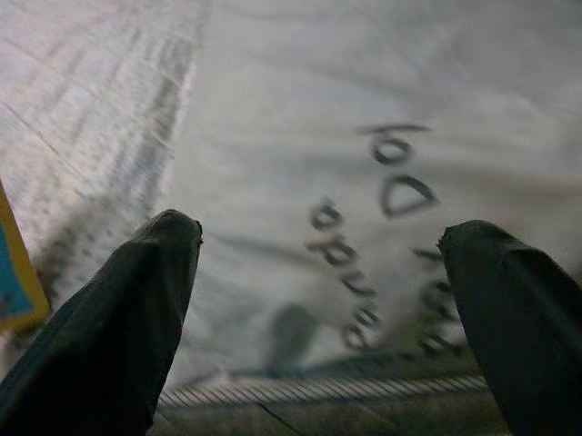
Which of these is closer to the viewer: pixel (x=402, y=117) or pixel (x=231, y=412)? pixel (x=402, y=117)
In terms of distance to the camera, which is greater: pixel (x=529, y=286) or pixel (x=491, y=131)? pixel (x=491, y=131)
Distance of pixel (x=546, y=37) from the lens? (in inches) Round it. 8
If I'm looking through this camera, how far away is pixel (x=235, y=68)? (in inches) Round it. 10
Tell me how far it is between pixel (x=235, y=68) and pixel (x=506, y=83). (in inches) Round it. 7
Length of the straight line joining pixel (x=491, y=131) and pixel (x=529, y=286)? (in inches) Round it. 5
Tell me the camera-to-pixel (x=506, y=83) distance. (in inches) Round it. 7
